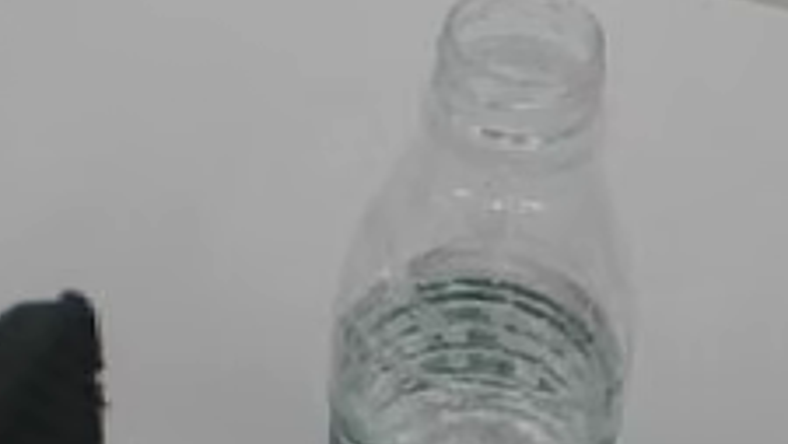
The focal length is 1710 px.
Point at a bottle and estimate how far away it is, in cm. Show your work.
Position in the image: (481, 295)
Opposite edges: (332, 353), (626, 372)
Size in the image = sqrt((626 - 332)^2 + (372 - 353)^2) = 295 px
Physical size ≈ 5.7 cm
Distance = focal length * physical size / size in the image = 1710 * 5.7 / 295 = 33.0 cm
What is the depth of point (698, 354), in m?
0.47
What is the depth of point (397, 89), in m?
0.55
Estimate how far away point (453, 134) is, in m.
0.30
